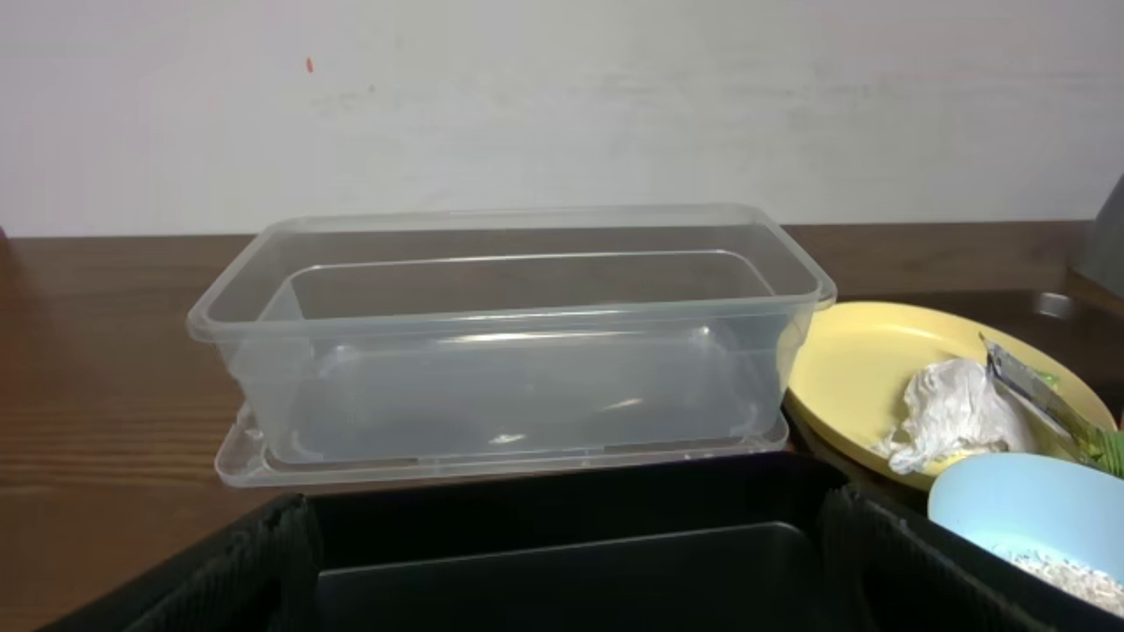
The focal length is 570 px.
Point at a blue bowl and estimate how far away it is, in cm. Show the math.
Position in the image: (1024, 502)
Opposite edges: (1023, 552), (1045, 458)
Span in pixels = √((1045 - 1023)² + (552 - 458)²) = 97 px
True span ≈ 4.4 cm
Depth = focal length × true span / span in pixels = 570 × 4.4 / 97 = 25.9 cm
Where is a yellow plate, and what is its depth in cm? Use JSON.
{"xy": [875, 341], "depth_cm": 41.9}
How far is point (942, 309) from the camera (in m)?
0.46
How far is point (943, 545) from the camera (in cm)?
7.0
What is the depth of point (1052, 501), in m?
0.26
